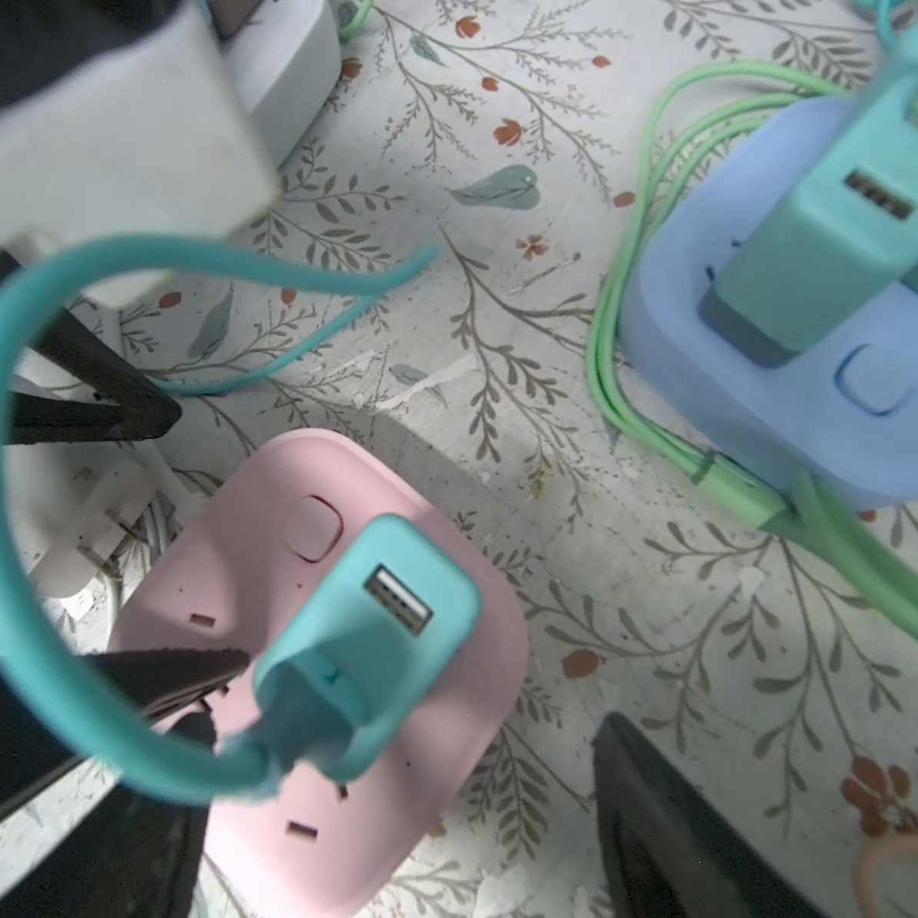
Q1. The arm sets a ruler down so it separates the blue socket at 887,399 from the teal plug at 378,629. Which side of the ruler is the teal plug at 378,629 on in the image, left or right?
A1. left

Q2. If this photo were flipped left-to-right, would the blue socket at 887,399 appear to the left or right of the pink socket at 378,793?
A2. left

Q3. If a portrait-mode effect kept the foreground crisp and blurred the background, which of the teal plug at 378,629 or the blue socket at 887,399 would end up sharper?
A3. the teal plug

Q4. With y measured downward from the top of the image, whose center has the lower y number, the teal plug at 378,629 or the pink socket at 378,793?
A4. the teal plug

